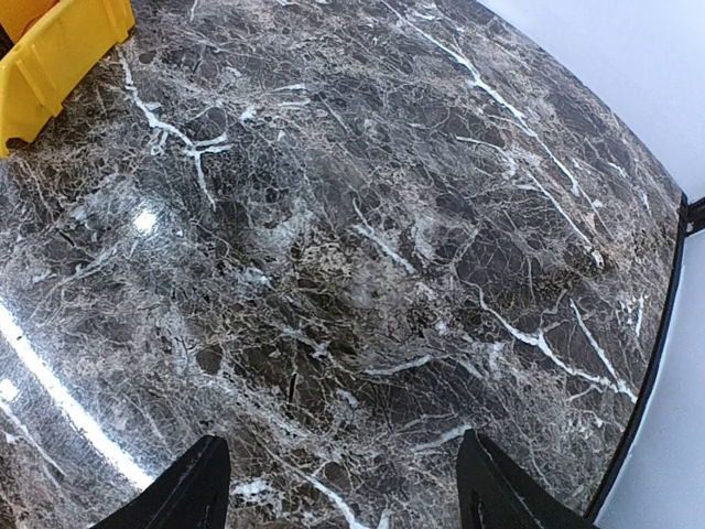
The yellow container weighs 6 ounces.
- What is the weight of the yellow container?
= The yellow container weighs 6 ounces.
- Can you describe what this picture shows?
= It shows a glossy dark marble-patterned surface with white veins, part of a yellow plastic container at the top left, and two black gripper fingers at the bottom.
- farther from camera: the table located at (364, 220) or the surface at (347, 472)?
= table located at (364, 220)
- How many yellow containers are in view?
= One
